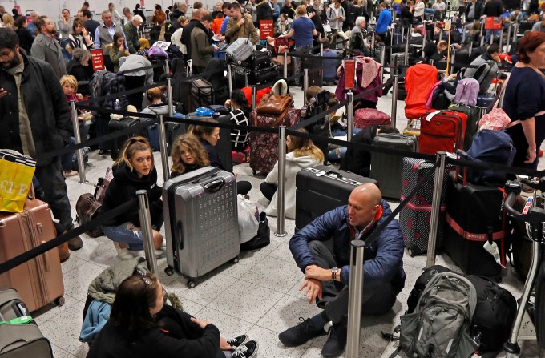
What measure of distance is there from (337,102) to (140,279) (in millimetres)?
4914

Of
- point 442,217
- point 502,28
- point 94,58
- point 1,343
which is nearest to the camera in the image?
point 1,343

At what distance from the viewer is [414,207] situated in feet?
14.9

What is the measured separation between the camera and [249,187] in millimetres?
4823

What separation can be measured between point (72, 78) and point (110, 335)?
485 cm

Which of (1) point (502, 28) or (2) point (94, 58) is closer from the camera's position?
(2) point (94, 58)

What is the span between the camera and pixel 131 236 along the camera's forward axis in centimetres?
427

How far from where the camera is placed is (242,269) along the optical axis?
4.43m

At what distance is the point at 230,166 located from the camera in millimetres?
6054

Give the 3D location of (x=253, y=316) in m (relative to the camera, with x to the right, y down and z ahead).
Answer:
(-0.15, 1.03, 3.79)

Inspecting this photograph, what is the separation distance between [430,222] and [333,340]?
4.89ft

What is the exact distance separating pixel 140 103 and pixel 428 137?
4.55m

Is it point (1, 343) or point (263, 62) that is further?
point (263, 62)

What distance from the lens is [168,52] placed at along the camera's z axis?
30.4ft

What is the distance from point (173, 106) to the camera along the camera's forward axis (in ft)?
24.1

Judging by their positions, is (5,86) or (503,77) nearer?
(5,86)

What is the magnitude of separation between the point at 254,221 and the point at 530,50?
9.24 feet

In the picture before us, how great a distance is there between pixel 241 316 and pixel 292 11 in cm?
1558

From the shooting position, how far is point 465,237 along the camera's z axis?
13.5 feet

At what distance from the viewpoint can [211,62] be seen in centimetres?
914

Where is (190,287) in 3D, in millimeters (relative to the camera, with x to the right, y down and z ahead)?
(-694, 906, 4134)

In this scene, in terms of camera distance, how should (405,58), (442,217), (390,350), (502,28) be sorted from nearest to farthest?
1. (390,350)
2. (442,217)
3. (405,58)
4. (502,28)

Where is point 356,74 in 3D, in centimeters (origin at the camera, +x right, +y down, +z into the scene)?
(133, -169, 813)
